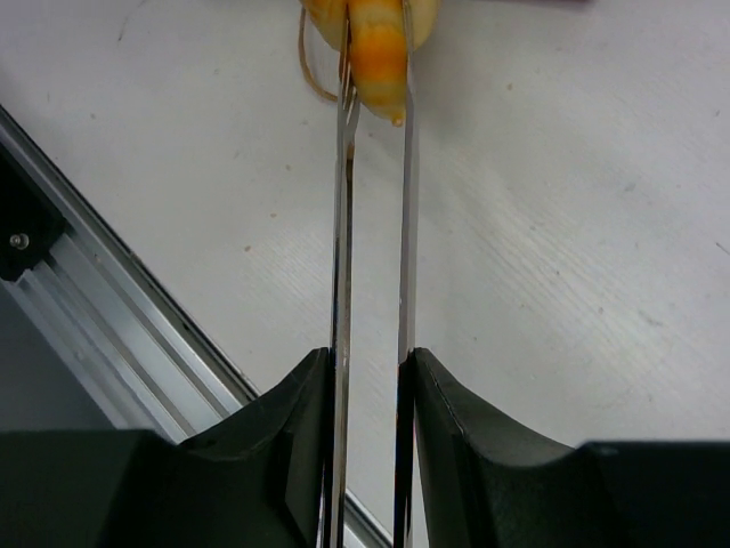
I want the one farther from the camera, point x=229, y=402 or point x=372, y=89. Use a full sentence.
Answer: Between point x=229, y=402 and point x=372, y=89, the object deeper in the scene is point x=229, y=402.
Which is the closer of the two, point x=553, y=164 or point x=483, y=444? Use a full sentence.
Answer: Between point x=553, y=164 and point x=483, y=444, the one more in the foreground is point x=483, y=444.
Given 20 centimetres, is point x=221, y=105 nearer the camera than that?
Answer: Nope
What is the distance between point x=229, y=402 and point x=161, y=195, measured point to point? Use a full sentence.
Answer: The straight-line distance between point x=229, y=402 and point x=161, y=195 is 16.7 centimetres.
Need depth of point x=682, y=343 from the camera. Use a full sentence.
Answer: As far as I can tell, point x=682, y=343 is 26.5 centimetres from the camera.
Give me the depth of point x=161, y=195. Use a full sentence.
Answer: Looking through the camera, point x=161, y=195 is about 34.6 centimetres away.
